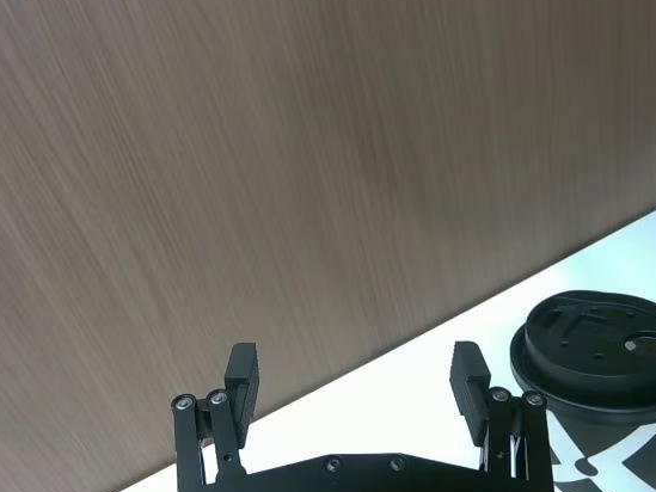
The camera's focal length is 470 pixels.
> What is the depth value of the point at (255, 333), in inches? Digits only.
15.3
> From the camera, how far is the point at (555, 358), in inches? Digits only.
8.8
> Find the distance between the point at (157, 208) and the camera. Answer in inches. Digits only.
13.0
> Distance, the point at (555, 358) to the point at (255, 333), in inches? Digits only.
9.3
